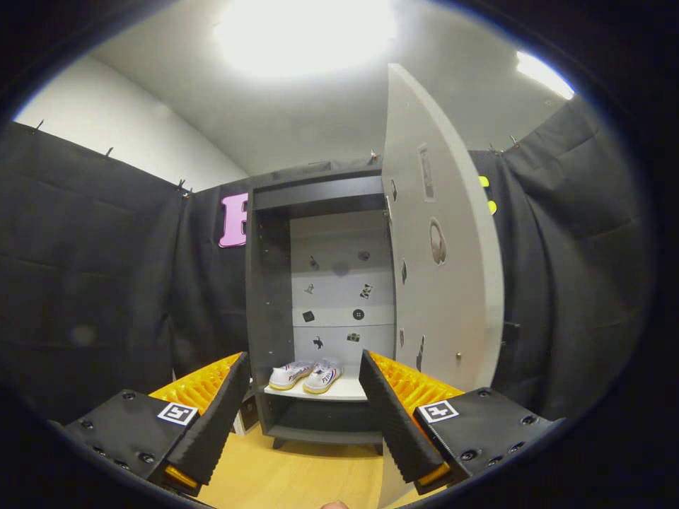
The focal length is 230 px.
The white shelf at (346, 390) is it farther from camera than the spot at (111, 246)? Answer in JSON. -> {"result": false}
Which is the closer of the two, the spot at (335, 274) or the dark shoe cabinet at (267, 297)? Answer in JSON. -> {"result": "dark shoe cabinet at (267, 297)"}
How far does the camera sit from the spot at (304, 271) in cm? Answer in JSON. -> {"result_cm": 78.7}
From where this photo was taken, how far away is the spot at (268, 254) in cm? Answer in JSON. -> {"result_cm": 63.3}
